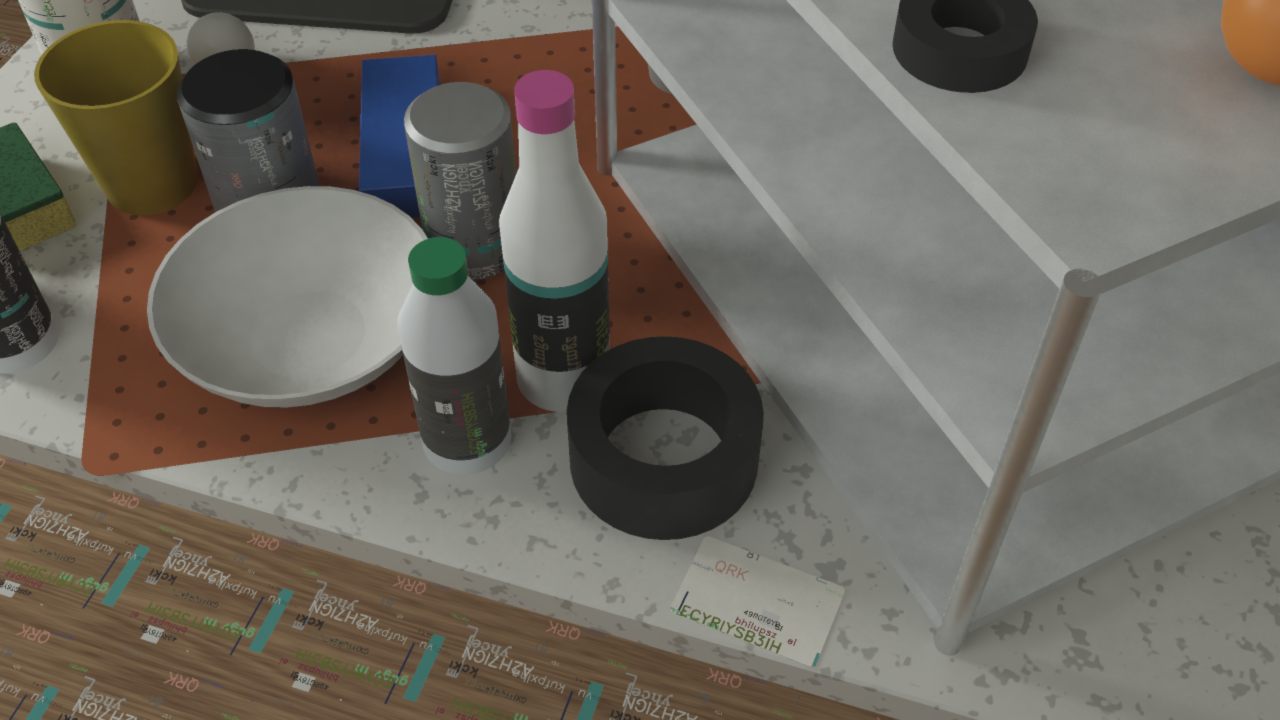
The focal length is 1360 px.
Input: How far off is the bottle at (453,361) from whoever took this picture?
[A] 345 mm
[B] 733 mm
[C] 503 mm
[D] 1068 mm
Output: B
Input: Quick one: depth of the can at (463,168)?
[A] 832 mm
[B] 1299 mm
Output: A
Input: For the log: distance between point (331,158) and the can at (463,168)?
[A] 201 mm
[B] 102 mm
Output: A
Input: is point (149,76) more distant from the lens than point (435,341)
[A] No
[B] Yes
Output: B
Input: Which one's nearer, point (843,280) or point (283,679)?
[A] point (843,280)
[B] point (283,679)
Output: A
